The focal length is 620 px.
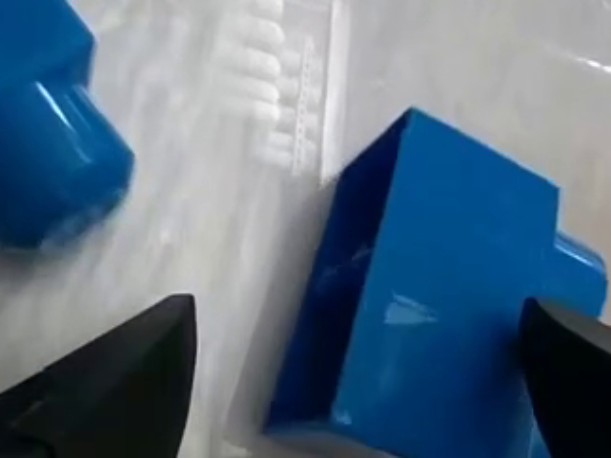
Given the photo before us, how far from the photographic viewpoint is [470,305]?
10.8cm

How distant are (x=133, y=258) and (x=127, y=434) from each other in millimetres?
48

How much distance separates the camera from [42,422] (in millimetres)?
63

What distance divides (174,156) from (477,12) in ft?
0.356

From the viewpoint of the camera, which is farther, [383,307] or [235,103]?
[235,103]

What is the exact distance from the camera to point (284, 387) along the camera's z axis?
0.383 ft

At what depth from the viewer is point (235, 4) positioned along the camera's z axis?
0.149 meters

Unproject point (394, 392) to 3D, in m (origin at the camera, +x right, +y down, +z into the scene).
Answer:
(0.014, 0.026, 0.097)

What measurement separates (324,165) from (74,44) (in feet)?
0.210

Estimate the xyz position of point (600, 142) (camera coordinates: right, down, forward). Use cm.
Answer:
(8.9, -2.6, 18.5)

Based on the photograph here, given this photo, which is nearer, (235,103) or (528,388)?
(528,388)

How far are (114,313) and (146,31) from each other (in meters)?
0.064

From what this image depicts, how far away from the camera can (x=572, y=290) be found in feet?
0.393

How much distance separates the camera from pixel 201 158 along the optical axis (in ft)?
0.431

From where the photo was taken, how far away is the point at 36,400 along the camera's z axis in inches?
2.66

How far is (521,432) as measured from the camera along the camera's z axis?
0.104 metres

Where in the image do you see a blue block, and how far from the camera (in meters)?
[437,313], 0.105 meters
